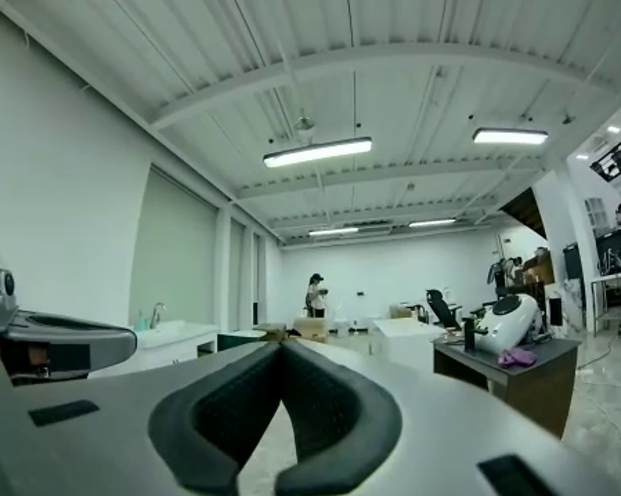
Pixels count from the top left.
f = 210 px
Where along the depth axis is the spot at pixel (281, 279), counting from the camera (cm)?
482.7cm
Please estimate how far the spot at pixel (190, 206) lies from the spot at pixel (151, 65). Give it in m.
1.879m
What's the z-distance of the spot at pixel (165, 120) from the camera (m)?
1.459m
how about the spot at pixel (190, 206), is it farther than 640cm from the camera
no
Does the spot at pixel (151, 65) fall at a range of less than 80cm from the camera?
no
